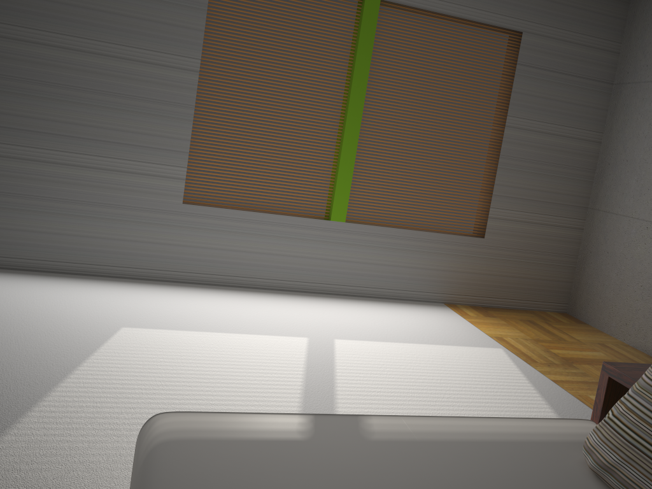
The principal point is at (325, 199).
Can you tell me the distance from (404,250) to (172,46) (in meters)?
2.65

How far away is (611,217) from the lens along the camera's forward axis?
528 centimetres

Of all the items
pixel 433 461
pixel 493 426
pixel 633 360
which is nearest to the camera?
pixel 433 461

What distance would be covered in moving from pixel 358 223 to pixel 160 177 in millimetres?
1828

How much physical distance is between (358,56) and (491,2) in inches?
52.9

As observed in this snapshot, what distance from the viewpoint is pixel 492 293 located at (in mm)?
5452

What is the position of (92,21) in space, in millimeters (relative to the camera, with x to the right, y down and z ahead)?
(-1758, -1337, 4240)

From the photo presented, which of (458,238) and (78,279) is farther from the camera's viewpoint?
(458,238)

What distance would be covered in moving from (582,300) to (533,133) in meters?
1.71

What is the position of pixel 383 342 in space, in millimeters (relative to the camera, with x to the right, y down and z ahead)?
(410, 1020, 4004)

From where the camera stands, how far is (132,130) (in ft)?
14.5

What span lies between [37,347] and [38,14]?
2.48m

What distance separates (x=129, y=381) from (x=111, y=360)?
26 cm

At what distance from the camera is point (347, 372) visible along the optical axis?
3388 mm

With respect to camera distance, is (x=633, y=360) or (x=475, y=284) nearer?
(x=633, y=360)

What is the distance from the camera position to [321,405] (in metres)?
2.92

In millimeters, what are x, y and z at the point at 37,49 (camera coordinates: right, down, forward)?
(-2143, -1109, 4177)

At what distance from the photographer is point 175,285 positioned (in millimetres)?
4596

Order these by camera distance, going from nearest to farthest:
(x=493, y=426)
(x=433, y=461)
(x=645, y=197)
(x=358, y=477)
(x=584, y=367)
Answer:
1. (x=358, y=477)
2. (x=433, y=461)
3. (x=493, y=426)
4. (x=584, y=367)
5. (x=645, y=197)

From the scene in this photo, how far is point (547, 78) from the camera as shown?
5.27 meters

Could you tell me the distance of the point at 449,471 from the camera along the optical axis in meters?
1.54

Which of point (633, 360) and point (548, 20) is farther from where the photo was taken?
point (548, 20)

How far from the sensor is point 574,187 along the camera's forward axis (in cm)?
551
